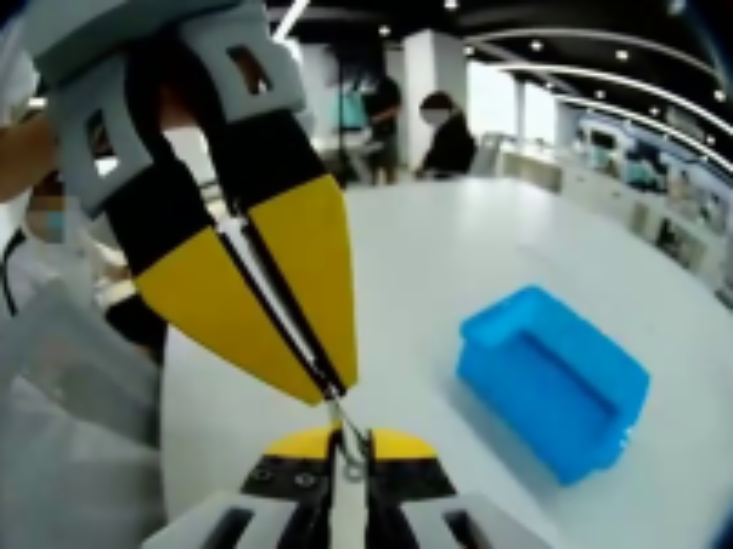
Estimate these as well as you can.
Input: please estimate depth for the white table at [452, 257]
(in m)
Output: 0.430 m
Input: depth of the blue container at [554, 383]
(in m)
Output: 0.217 m
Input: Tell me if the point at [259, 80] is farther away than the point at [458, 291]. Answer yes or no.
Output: no
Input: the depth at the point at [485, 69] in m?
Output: 3.083 m
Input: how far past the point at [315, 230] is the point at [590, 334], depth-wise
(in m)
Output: 0.143 m
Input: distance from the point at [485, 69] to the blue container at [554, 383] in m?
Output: 4.562 m
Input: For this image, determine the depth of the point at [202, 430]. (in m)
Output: 0.184 m
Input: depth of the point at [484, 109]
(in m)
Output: 3.345 m
